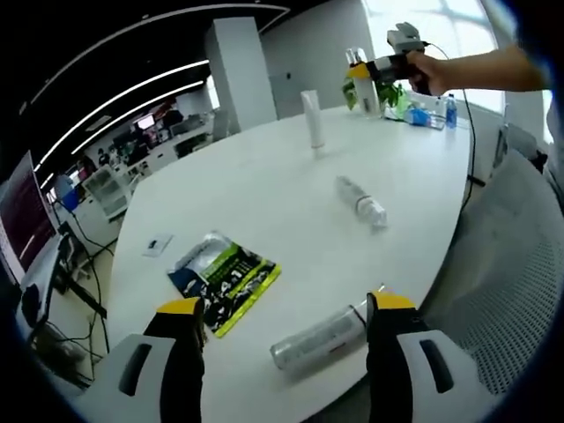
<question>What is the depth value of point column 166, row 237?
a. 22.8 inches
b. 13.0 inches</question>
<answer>b. 13.0 inches</answer>
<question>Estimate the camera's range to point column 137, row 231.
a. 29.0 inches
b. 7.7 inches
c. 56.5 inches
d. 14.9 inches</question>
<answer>d. 14.9 inches</answer>
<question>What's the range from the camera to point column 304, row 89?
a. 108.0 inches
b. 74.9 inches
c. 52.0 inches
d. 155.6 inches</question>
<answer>a. 108.0 inches</answer>
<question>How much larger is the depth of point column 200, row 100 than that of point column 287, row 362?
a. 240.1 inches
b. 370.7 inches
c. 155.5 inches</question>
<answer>c. 155.5 inches</answer>
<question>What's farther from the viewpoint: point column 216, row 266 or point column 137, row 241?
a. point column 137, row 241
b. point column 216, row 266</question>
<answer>a. point column 137, row 241</answer>
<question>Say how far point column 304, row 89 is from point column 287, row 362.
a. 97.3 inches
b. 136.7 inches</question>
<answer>b. 136.7 inches</answer>
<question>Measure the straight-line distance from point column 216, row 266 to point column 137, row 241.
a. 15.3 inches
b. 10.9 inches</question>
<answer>b. 10.9 inches</answer>
